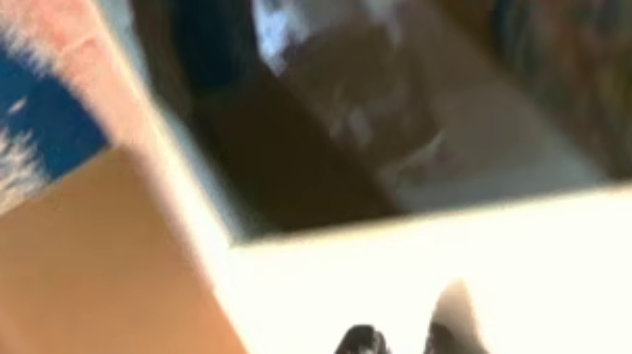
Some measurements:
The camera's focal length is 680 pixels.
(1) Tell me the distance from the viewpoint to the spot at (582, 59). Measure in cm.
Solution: Approx. 51cm.
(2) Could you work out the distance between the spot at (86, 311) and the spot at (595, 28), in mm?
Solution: Approx. 627mm.
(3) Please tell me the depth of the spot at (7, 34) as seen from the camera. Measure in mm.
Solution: Approx. 854mm.
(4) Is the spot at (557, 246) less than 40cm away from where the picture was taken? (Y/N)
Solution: N.
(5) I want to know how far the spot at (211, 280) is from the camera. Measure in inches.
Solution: Approx. 36in.
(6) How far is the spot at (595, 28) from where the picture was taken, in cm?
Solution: Approx. 49cm.
